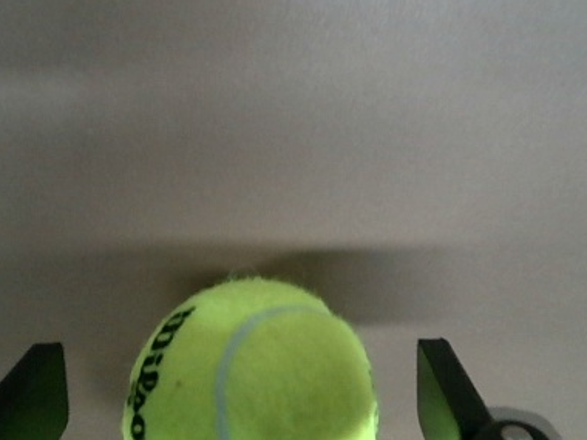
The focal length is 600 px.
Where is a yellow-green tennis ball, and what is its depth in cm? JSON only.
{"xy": [252, 408], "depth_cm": 13.1}
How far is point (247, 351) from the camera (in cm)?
13.7
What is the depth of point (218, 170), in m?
0.17
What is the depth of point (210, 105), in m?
0.17
